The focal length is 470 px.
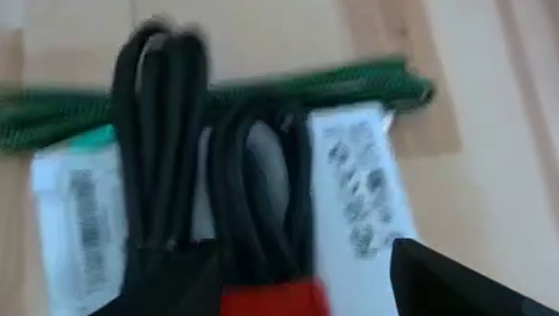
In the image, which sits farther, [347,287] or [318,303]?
[347,287]

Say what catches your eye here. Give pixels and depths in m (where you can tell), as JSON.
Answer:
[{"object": "black cable", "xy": [240, 206]}, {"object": "white packet", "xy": [360, 197], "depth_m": 0.153}]

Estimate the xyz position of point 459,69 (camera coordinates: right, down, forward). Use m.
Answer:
(0.082, -0.040, 0.215)

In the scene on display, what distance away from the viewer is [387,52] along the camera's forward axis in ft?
0.696

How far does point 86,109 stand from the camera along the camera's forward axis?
0.165 meters

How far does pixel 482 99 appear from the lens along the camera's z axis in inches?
8.30

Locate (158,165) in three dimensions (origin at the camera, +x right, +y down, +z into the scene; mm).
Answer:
(-33, 2, 127)

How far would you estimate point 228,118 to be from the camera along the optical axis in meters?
0.132

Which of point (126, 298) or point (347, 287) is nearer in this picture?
point (126, 298)

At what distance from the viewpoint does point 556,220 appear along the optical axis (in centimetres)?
19.7

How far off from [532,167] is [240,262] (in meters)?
0.149

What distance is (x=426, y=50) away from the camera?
0.706 ft

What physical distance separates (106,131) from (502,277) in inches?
6.38

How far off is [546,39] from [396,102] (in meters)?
0.097

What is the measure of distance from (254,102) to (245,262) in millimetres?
45

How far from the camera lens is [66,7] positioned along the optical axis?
0.648 feet

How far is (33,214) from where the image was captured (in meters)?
0.169

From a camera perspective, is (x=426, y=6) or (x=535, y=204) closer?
(x=535, y=204)
